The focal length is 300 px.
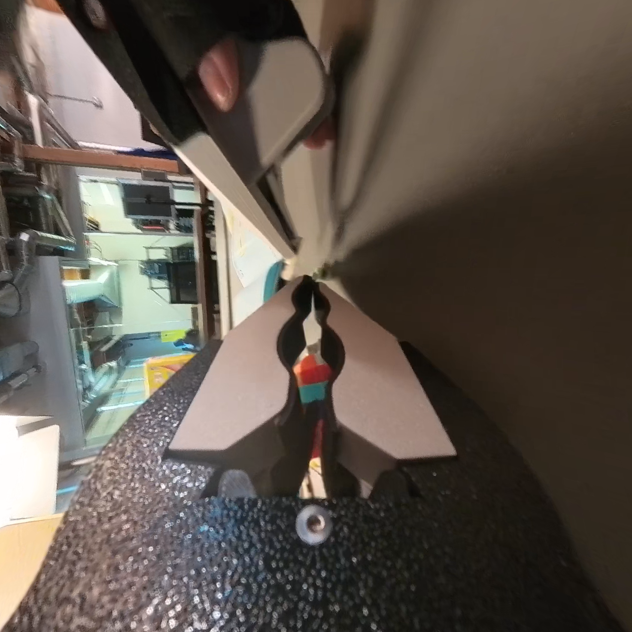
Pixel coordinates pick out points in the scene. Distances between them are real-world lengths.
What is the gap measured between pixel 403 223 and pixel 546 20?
53mm

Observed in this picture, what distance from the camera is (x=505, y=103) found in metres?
0.069

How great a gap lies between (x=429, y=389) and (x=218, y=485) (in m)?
0.055

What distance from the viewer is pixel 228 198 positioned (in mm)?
123

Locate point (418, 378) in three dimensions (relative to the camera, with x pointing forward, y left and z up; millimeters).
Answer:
(83, -28, -17)

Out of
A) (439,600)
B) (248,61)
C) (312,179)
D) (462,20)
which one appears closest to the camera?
(439,600)

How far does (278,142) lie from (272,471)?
12.6cm

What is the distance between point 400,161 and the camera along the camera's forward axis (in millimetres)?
102

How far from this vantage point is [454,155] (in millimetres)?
83

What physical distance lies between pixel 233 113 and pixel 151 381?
508 mm

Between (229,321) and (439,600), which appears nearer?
(439,600)

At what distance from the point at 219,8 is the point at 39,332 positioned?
18.179 ft

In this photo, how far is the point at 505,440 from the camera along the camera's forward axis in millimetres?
68

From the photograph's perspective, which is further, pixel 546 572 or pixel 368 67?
pixel 368 67

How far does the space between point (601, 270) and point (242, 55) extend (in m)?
0.121

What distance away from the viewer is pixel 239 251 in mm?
335

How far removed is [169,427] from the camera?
0.069 meters

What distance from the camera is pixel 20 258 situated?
3.792 metres

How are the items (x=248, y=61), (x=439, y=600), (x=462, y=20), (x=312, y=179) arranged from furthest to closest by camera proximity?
(x=312, y=179) > (x=248, y=61) > (x=462, y=20) > (x=439, y=600)

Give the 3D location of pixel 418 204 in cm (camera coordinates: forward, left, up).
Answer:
(9.6, -3.2, 3.6)

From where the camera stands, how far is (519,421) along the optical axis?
0.072 metres

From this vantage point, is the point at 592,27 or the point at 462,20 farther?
the point at 462,20

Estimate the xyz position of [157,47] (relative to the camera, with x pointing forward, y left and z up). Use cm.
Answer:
(9.3, 5.0, 8.4)
